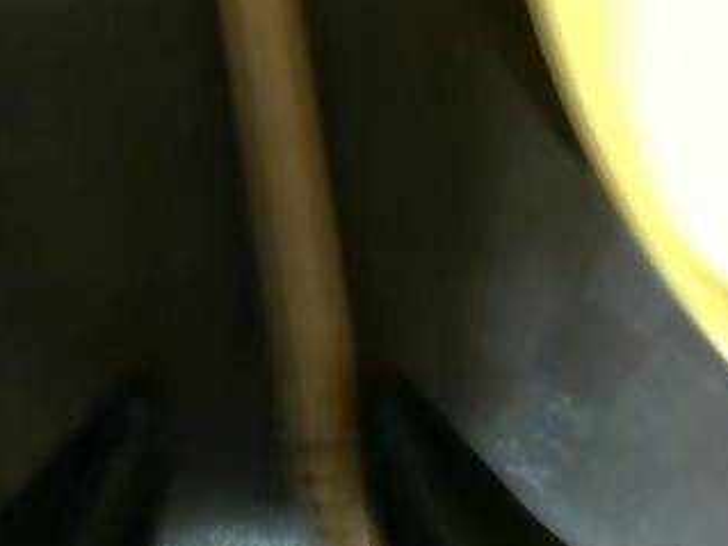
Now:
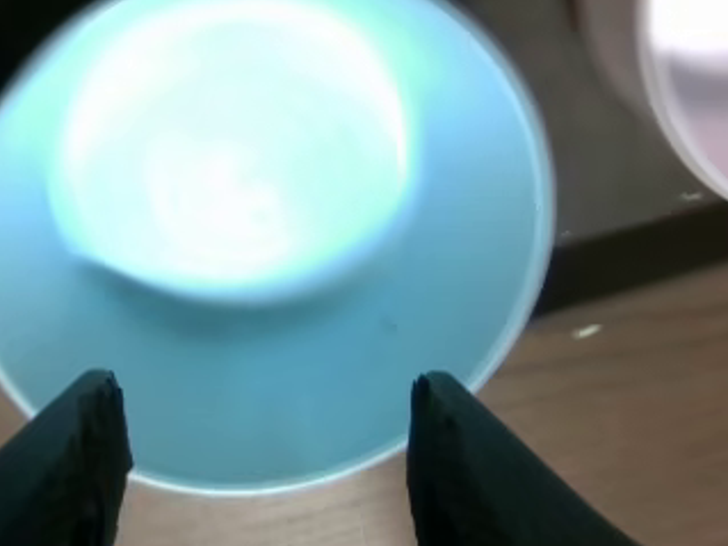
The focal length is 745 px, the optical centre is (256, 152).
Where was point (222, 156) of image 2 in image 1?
out of view
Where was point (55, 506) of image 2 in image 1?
on the gripper
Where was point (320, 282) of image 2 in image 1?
out of view
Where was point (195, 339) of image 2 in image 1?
out of view
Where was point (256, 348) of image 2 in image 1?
out of view
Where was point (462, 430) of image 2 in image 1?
on the gripper
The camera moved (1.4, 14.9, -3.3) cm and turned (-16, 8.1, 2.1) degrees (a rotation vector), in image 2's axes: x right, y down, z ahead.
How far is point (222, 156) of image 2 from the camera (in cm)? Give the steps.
In image 1: out of view, so can't triangulate
Depth ≈ 18.7 cm
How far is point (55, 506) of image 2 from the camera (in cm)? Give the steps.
In image 1: it moves with the camera, so can't triangulate
Depth ≈ 7.3 cm
